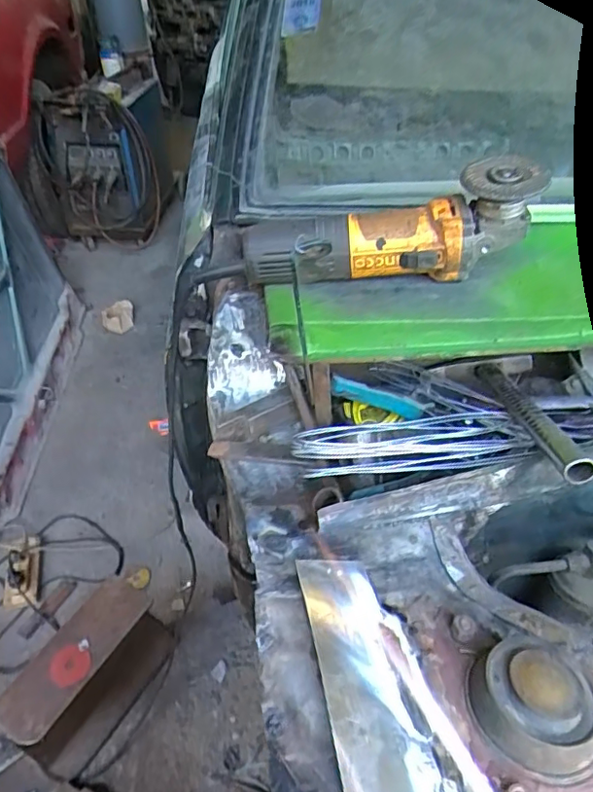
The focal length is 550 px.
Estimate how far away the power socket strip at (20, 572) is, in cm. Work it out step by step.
Edge pixels: (25, 536), (22, 607)
True span ≈ 18.7 cm
Apparent span = √((25 − 22)² + (607 − 536)²) = 71 px
Distance from the camera = focal length × true span / apparent span = 550 × 18.7 / 71 = 144.9 cm
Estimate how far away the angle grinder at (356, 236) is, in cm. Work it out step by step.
Edge pixels: (196, 281), (549, 184)
True span ≈ 35.3 cm
Apparent span = √((549 − 196)² + (281 − 184)²) = 366 px
Distance from the camera = focal length × true span / apparent span = 550 × 35.3 / 366 = 53.0 cm
